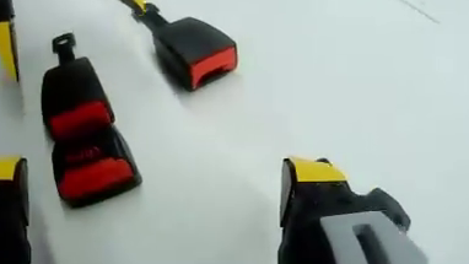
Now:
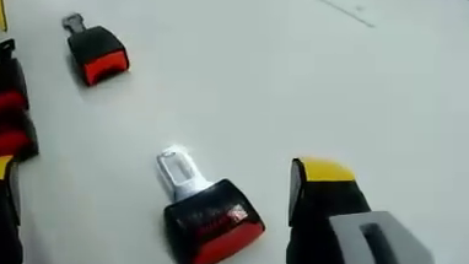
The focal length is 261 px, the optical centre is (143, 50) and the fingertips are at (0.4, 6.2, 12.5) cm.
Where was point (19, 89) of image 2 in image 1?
[100, 96]
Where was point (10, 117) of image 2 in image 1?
[99, 135]
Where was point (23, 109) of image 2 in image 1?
[110, 122]
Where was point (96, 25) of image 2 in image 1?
[183, 16]
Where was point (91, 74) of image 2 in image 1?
[198, 75]
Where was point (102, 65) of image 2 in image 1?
[211, 65]
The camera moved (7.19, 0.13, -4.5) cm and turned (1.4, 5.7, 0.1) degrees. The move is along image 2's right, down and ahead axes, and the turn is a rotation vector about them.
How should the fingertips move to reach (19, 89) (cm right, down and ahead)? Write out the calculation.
Match in image 1: (100, 96)
Lens distortion: too large to triangulate
Depth: about 22.7 cm
Right of the camera: about -11.9 cm
Down from the camera: about 3.7 cm
From the fingertips = (right, down, depth) - fingertips = (-11.9, 3.7, 22.7) - (0.4, 6.2, 12.5) = (-12.3, -2.5, 10.2) cm
Between the fingers? no
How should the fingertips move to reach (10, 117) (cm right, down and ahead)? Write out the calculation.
Match in image 1: (99, 135)
Lens distortion: too large to triangulate
Depth: about 19.9 cm
Right of the camera: about -11.5 cm
Down from the camera: about 5.8 cm
From the fingertips = (right, down, depth) - fingertips = (-11.5, 5.8, 19.9) - (0.4, 6.2, 12.5) = (-11.9, -0.4, 7.4) cm
Between the fingers? no
